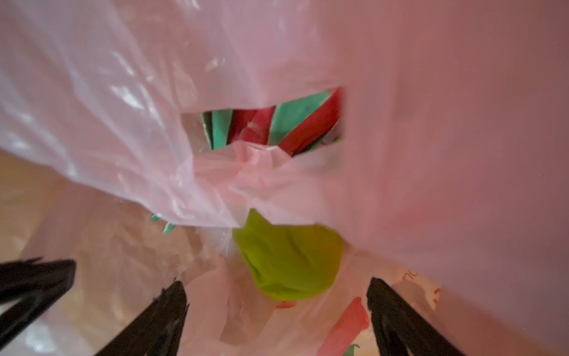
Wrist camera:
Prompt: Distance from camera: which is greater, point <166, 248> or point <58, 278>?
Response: point <166, 248>

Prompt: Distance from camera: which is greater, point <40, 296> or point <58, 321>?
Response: point <58, 321>

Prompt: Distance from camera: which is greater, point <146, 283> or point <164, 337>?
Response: point <146, 283>

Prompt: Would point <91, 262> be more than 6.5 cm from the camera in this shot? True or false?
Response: true

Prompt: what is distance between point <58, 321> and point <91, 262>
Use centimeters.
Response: 4.7

